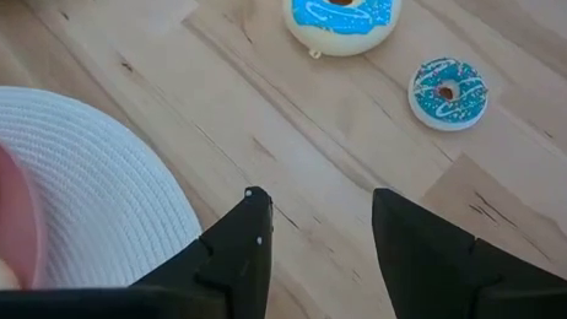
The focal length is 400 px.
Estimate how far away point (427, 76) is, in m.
0.256
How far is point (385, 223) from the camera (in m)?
0.094
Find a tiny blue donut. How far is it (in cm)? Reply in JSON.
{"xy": [448, 90], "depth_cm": 25.5}
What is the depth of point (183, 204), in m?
0.258
